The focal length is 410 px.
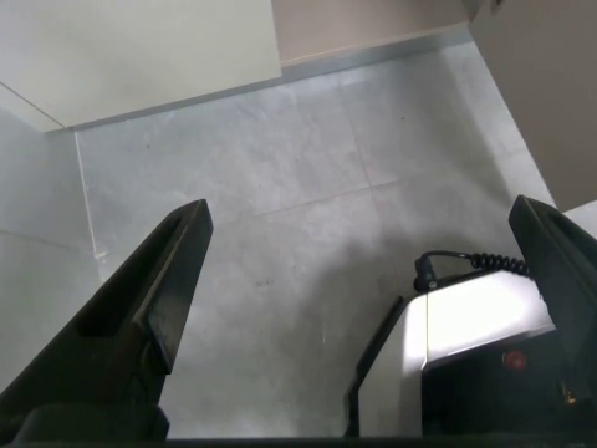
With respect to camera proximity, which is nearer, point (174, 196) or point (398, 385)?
point (398, 385)

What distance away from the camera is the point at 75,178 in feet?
2.670

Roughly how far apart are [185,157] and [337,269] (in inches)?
15.35

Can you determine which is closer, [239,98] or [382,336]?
[382,336]

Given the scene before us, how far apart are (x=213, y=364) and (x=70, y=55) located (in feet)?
1.865

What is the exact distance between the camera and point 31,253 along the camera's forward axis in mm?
650

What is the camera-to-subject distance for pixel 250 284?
825mm

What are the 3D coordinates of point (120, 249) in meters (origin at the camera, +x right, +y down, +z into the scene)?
(-0.352, 0.051, 0.839)

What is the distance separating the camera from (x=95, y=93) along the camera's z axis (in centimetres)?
68.1

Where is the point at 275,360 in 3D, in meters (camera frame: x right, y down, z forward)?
(-0.044, 0.267, 0.802)

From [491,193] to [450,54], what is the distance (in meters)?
0.328

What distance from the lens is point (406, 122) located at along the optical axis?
87.0 cm

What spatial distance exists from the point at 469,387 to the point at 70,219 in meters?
0.721

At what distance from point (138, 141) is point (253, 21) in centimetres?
39.4

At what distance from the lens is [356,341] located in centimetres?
80.1

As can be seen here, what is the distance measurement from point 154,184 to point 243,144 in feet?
0.648

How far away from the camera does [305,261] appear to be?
0.828 metres

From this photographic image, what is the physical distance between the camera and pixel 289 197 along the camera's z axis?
853 millimetres

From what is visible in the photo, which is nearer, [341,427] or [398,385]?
[398,385]

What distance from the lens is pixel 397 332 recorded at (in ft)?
1.758

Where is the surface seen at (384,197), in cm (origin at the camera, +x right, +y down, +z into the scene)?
(18.2, -5.6, 84.6)
